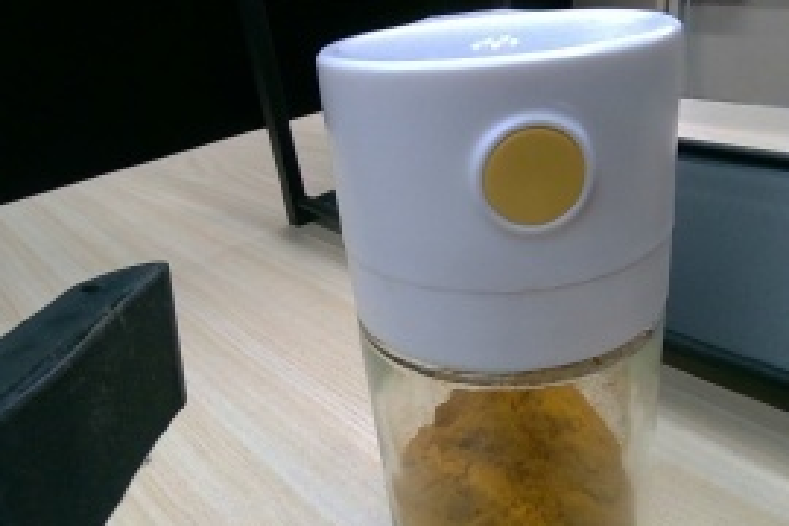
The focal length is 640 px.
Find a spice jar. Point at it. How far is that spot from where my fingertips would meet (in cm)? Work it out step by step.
Where the fingertips would meet: at (475, 276), depth ~ 11.2 cm
Spice jar: at (501, 109), depth ~ 8.3 cm
Ahead = object depth - fingertip depth = 8.3 - 11.2 = -2.9 cm
Right of the fingertips ~ 0.1 cm
Down from the fingertips ~ -2.3 cm
Total distance = sqrt(ahead**2 + right**2 + down**2) = sqrt((-2.9)**2 + 0.1**2 + (-2.3)**2) = 3.7 cm
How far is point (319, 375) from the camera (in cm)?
24.2
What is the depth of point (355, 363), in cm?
24.6
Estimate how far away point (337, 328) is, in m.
0.271
